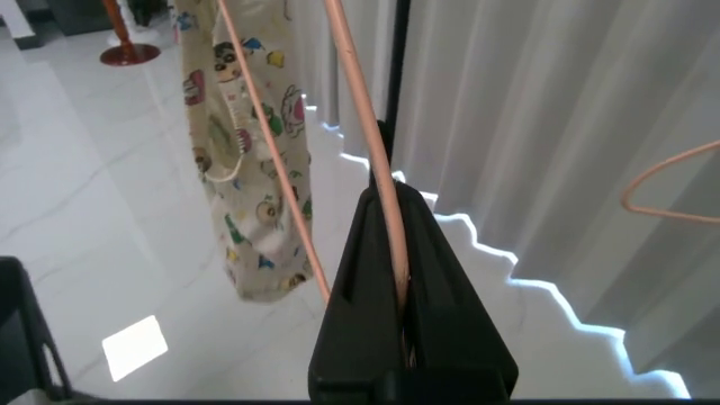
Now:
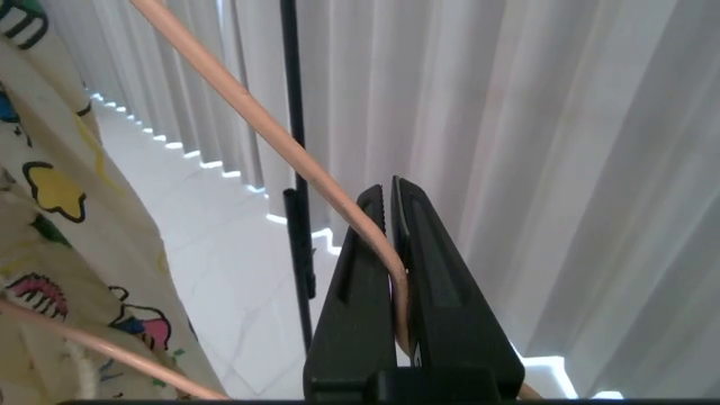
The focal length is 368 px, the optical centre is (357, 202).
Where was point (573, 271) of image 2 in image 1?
[657, 249]
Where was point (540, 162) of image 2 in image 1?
[646, 126]
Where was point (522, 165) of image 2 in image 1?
[624, 128]
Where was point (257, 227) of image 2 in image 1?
[330, 162]
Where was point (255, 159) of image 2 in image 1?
[333, 96]
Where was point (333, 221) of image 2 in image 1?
[407, 164]
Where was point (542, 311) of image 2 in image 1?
[611, 285]
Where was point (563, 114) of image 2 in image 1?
[690, 72]
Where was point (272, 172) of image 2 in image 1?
[350, 113]
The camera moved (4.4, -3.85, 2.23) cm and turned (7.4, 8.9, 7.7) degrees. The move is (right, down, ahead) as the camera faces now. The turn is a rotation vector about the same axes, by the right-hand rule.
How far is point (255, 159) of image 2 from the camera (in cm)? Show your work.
In image 1: (333, 96)
Lens distortion: small
Corrected for the turn = (333, 96) rotated by (-7.4, -8.9, -7.7) degrees = (265, 152)
Disparity in x = 265 − 255 = 10 px
Pixels from centre = 265 − 357 = -92 px
Depth = (focal length × move right − pixels from centre × move ahead) / disparity = (368 × 4.4 − (-92) × 2.23) / 10 = (1619.2 − (-205.16)) / 10 = 1824.36 / 10 = 182.4 cm
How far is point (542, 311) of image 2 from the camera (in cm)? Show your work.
In image 1: (611, 285)
Lens distortion: small
Corrected for the turn = (611, 285) rotated by (-7.4, -8.9, -7.7) degrees = (551, 297)
Disparity in y = 297 − 311 = -14 px
Pixels from centre = 297 − 202 = 95 px
Depth = (focal length × move down − pixels from centre × move ahead) / disparity = (368 × (-3.85) − 95 × 2.23) / (-14) = (-1416.8 − 211.85) / (-14) = -1628.65 / (-14) = 116.3 cm
